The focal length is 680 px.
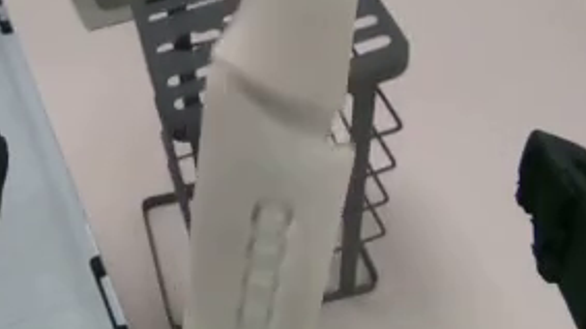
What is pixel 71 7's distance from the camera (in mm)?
619

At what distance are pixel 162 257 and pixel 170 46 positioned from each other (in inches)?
6.85

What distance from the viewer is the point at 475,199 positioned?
493mm

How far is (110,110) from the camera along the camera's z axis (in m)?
0.535

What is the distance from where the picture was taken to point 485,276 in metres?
0.454

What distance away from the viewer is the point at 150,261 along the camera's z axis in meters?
0.449

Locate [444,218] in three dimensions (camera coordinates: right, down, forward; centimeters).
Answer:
(10.2, 3.7, 48.1)

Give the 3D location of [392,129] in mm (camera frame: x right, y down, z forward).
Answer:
(74, -27, 534)

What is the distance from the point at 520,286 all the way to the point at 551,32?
263mm

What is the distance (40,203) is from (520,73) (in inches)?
40.40

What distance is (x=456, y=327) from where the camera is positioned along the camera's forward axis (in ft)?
1.409

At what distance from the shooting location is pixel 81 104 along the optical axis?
0.539m

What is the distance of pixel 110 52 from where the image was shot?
58.0 cm

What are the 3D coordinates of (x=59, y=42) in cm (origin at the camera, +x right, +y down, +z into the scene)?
(-21.1, -11.0, 58.7)

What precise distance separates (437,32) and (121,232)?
329 millimetres

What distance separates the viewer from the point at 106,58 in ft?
1.884
